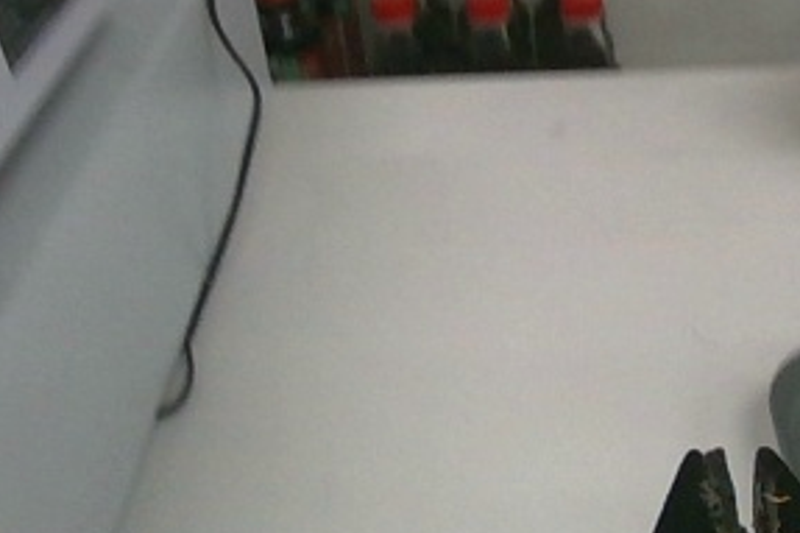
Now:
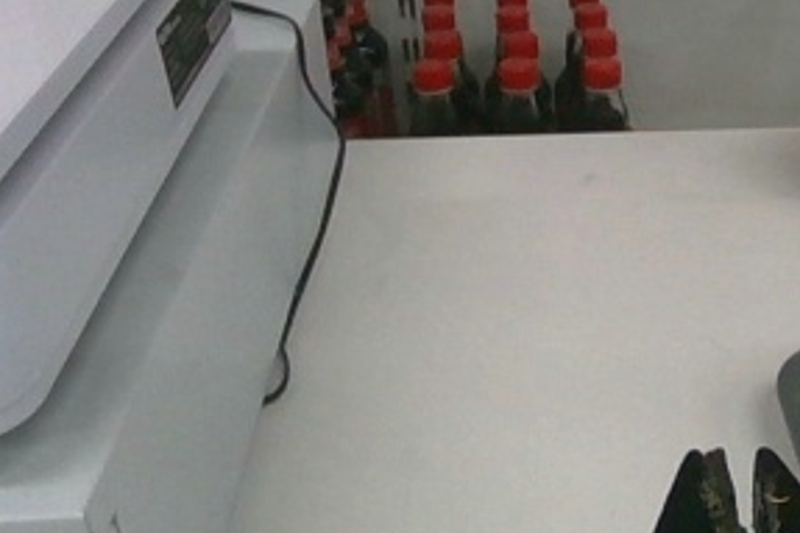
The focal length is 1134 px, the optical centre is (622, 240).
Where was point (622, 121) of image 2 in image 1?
[606, 55]
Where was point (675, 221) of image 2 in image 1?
[656, 183]
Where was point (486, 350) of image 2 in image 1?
[429, 345]
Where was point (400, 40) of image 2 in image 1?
out of view
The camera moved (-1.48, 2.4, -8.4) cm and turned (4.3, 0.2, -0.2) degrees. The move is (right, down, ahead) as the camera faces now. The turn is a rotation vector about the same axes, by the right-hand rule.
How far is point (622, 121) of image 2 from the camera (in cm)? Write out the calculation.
Match in image 1: (606, 55)
Lens distortion: small
Without the rotation = (606, 55) rotated by (-4.3, -0.2, 0.2) degrees = (603, 141)
Parallax in y = 141 - 121 = 20 px
Pixels from centre = 141 - 240 = -99 px
Depth = (focal length * move down - pixels from centre * move ahead) / parallax = (1134 * 2.4 - (-99) * (-8.4)) / 20 = (2721.6 - 831.6) / 20 = 1890 / 20 = 94.5 cm
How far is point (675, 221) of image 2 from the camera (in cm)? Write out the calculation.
Match in image 1: (656, 183)
Lens distortion: small
Without the rotation = (656, 183) rotated by (-4.3, -0.2, 0.2) degrees = (652, 268)
Parallax in y = 268 - 221 = 47 px
Pixels from centre = 268 - 240 = 28 px
Depth = (focal length * move down - pixels from centre * move ahead) / parallax = (1134 * 2.4 - 28 * (-8.4)) / 47 = (2721.6 - (-235.2)) / 47 = 2956.8 / 47 = 62.9 cm
